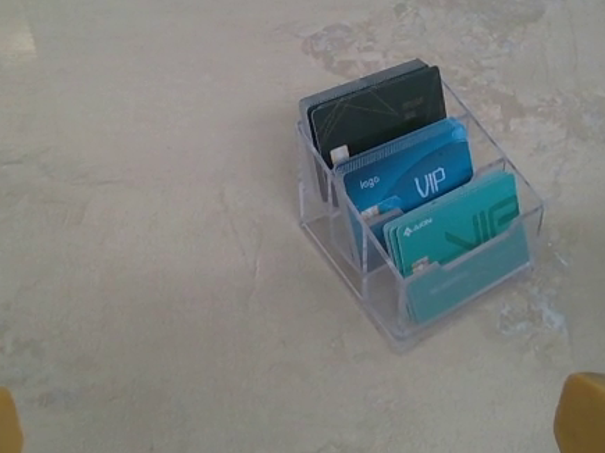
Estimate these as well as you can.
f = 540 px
Q: Relative to the TCP, is the black VIP card @ (x=355, y=117) off to the right?
A: Yep.
Q: What distance along the pointing axis separates the jaws from the card holder @ (x=408, y=306) in inches?
A: Approx. 6.2 inches.
Q: How far back from the lens is the black VIP card @ (x=355, y=117) in inches?
A: Approx. 11.5 inches.
Q: What left-right shift would put the TCP in line with the card holder @ (x=408, y=306) in inches?
A: Right by 2.6 inches.
